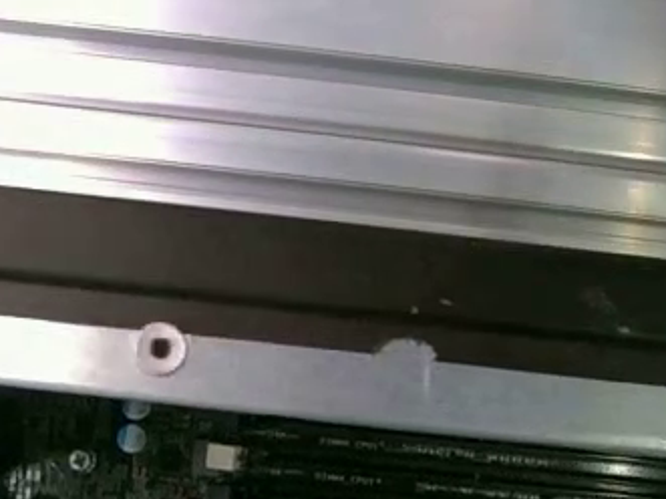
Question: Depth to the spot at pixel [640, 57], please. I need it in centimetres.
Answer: 25.7

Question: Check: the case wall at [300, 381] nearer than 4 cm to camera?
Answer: no

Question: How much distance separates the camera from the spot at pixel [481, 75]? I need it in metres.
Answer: 0.256

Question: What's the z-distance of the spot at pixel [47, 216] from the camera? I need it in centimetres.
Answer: 7.4

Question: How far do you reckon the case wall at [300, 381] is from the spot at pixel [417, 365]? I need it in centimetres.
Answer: 1.1

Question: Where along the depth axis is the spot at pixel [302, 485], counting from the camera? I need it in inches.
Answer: 8.5

